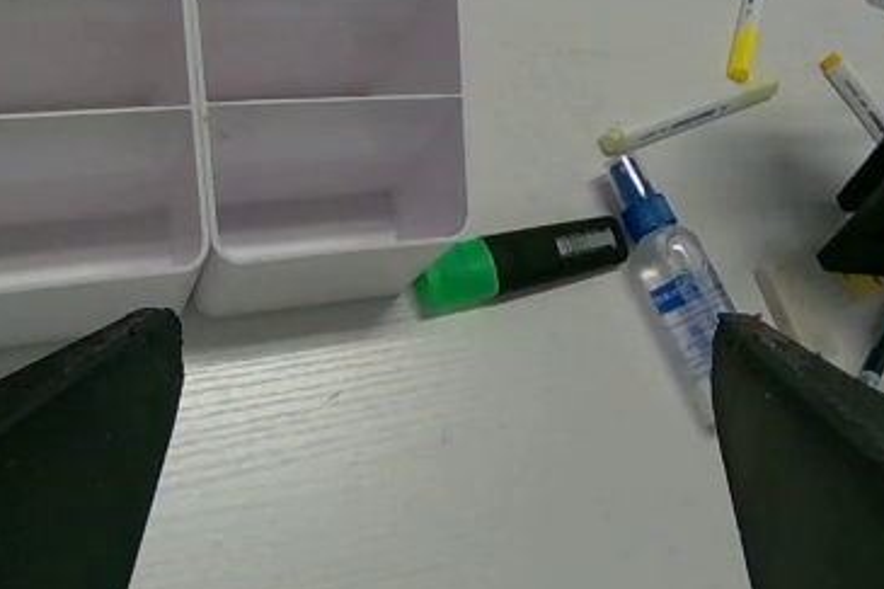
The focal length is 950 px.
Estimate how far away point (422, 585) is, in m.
0.368
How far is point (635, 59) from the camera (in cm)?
50.6
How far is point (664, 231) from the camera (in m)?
0.442
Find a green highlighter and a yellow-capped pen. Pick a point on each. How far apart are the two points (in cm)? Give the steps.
Green highlighter: pixel (480, 270), depth ≈ 40.7 cm
Yellow-capped pen: pixel (744, 44), depth ≈ 53.4 cm
Difference across the image ≈ 19.2 cm
Depth difference = 53.4 - 40.7 = 12.7 cm
Total distance = sqrt(difference across the image^2 + depth difference^2) = sqrt(19.2^2 + 12.7^2) = 23.0 cm
